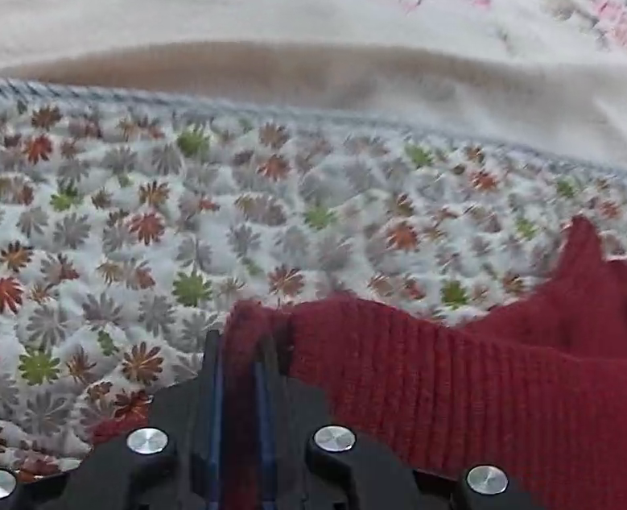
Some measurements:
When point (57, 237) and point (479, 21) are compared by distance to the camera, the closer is point (57, 237).
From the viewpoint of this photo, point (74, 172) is 17 centimetres away.
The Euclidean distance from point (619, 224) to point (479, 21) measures 16 centimetres.
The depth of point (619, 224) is 24 centimetres.
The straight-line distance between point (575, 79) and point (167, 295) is 30 centimetres.
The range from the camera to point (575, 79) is 29 centimetres.
